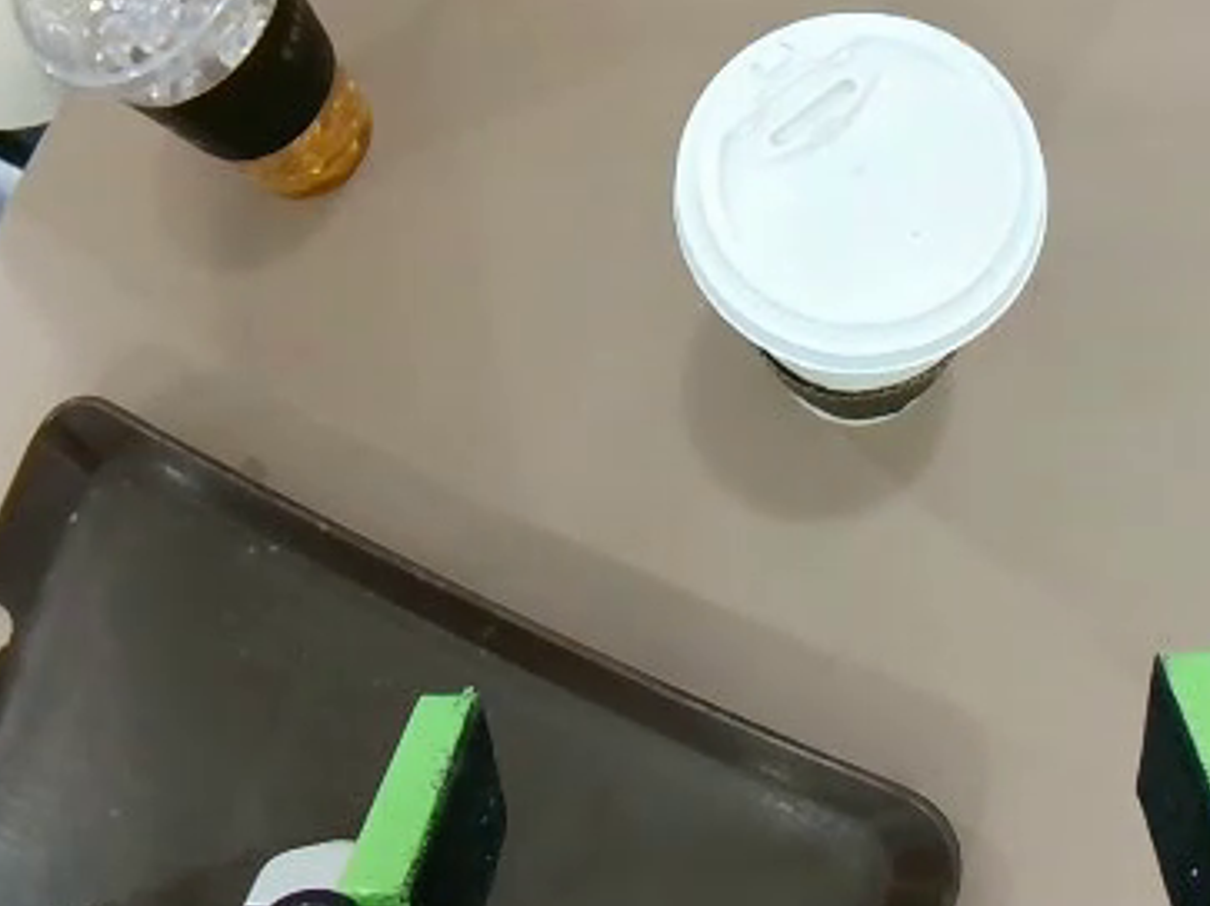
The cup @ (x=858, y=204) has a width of 9.0 centimetres.
